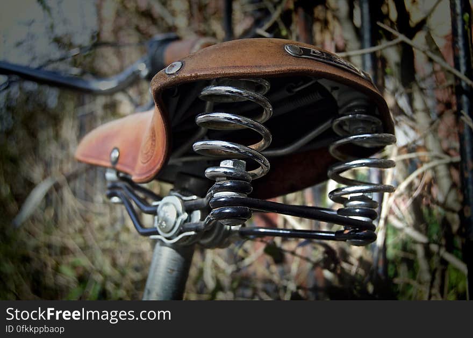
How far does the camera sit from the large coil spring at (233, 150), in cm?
39.8
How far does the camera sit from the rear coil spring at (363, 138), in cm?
43.7
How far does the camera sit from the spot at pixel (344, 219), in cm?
44.7
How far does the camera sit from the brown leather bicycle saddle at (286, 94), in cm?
44.4
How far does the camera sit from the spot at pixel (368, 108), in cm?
43.9
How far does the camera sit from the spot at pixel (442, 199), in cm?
60.4
